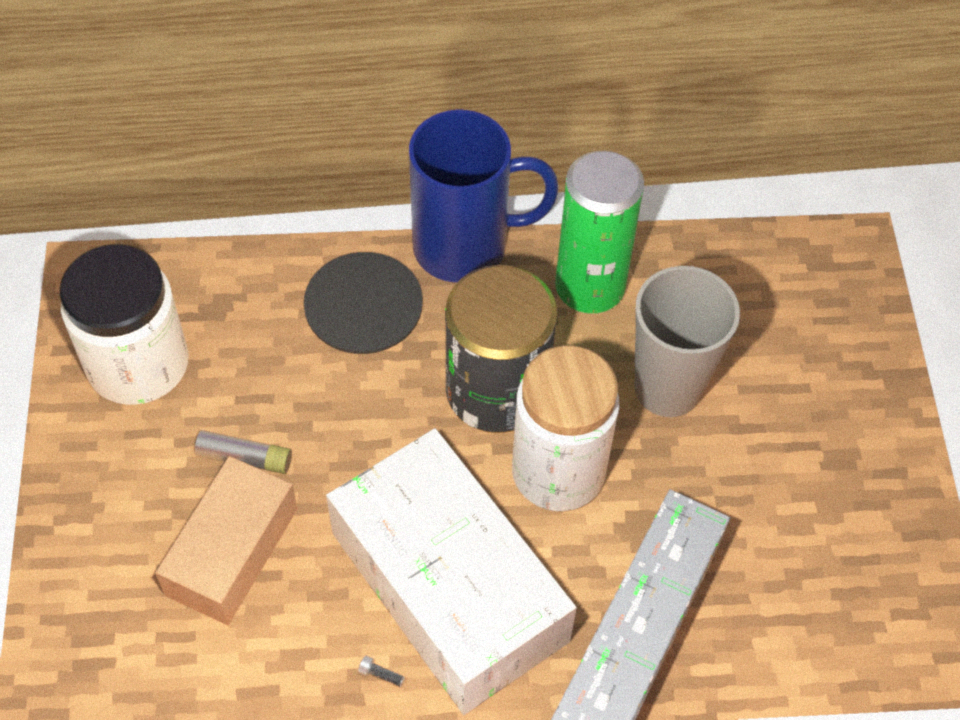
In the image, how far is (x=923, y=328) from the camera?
1126 millimetres

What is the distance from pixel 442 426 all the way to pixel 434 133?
0.211m

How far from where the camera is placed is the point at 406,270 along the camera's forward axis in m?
1.139

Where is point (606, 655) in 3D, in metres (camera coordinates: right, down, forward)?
(0.079, 0.186, 0.950)

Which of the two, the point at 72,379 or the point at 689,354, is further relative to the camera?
the point at 72,379

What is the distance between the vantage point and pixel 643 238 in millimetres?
1163

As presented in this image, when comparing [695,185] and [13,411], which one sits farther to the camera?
[695,185]

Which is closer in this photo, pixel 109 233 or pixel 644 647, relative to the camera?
pixel 644 647

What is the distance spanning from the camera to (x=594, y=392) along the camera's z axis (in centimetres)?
95.0

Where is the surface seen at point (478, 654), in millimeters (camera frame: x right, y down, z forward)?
(-1, 180, 923)

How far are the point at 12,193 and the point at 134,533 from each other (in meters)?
1.052

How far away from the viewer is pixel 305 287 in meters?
1.135

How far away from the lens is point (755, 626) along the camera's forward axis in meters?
1.002

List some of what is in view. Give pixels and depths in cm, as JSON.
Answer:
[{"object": "jar", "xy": [564, 427], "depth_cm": 94.0}, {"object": "mug", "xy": [472, 213], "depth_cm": 106.6}]

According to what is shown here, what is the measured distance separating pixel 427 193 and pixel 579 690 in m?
0.357

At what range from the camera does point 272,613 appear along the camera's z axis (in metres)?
1.001

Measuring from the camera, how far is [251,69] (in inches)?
81.54

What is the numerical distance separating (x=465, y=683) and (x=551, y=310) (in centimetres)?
24.9
